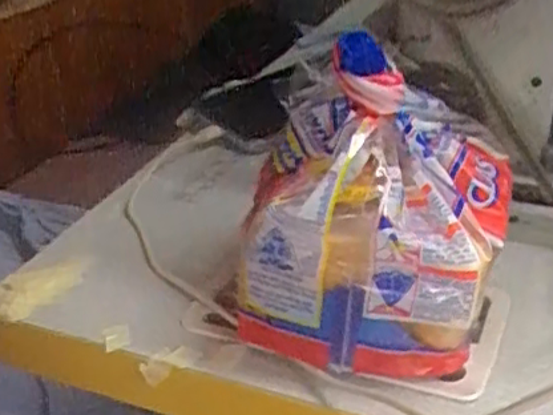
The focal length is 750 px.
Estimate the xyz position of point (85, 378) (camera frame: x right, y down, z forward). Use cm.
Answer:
(-9.6, 8.6, 37.5)

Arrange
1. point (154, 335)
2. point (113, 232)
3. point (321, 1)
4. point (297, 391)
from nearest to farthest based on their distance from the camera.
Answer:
point (297, 391), point (154, 335), point (113, 232), point (321, 1)

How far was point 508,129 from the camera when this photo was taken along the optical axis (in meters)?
0.48

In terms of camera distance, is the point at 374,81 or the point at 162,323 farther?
the point at 162,323

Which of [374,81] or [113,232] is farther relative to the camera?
[113,232]

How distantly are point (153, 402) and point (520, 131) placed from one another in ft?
0.93

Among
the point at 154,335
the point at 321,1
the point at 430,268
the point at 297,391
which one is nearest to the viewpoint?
the point at 430,268

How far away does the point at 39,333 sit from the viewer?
37.7cm

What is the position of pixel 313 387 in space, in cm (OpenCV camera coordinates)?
(1.6, 8.0, 33.1)

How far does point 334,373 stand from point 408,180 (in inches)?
3.57

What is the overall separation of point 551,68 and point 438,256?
220 millimetres

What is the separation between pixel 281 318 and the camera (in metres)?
0.34

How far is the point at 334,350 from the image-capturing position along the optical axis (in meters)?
0.33

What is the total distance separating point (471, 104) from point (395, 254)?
192 millimetres

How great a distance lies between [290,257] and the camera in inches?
12.55

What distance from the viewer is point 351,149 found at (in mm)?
315

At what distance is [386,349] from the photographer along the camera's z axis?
0.32 meters

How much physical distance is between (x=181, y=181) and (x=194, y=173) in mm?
12

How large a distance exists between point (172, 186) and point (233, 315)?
14.4cm

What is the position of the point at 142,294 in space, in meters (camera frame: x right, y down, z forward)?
(-0.071, 0.046, 0.395)

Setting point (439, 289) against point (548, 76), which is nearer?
point (439, 289)

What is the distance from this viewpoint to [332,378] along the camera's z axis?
0.33 metres

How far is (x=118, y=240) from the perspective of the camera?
16.73 inches
